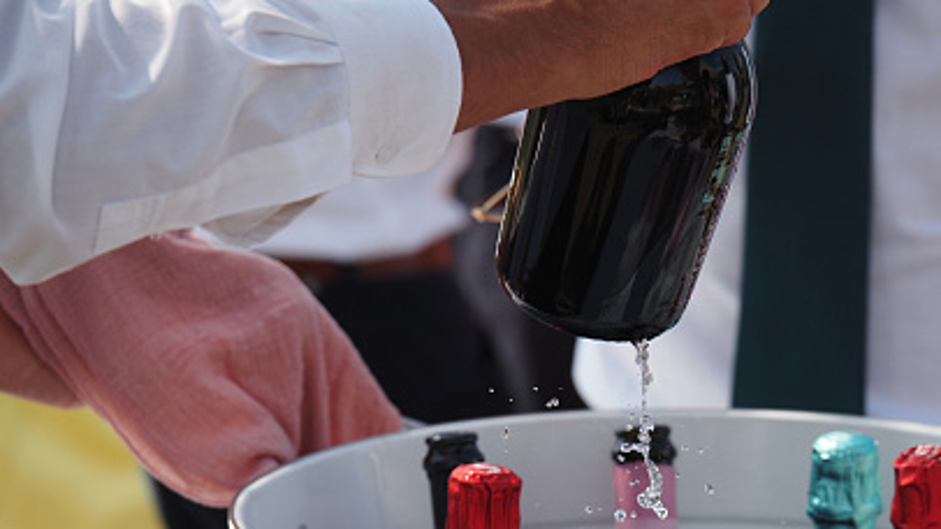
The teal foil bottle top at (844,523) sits one thousand one hundred thirty-four millimetres from the camera.
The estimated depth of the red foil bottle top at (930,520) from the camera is one thousand one hundred three millimetres.
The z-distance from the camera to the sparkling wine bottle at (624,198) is one thousand sixty-eight millimetres.
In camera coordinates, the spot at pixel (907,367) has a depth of one thousand five hundred thirty millimetres.
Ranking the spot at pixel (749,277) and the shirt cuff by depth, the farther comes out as the spot at pixel (749,277).
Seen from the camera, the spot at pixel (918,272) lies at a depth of one thousand five hundred twenty-one millimetres.
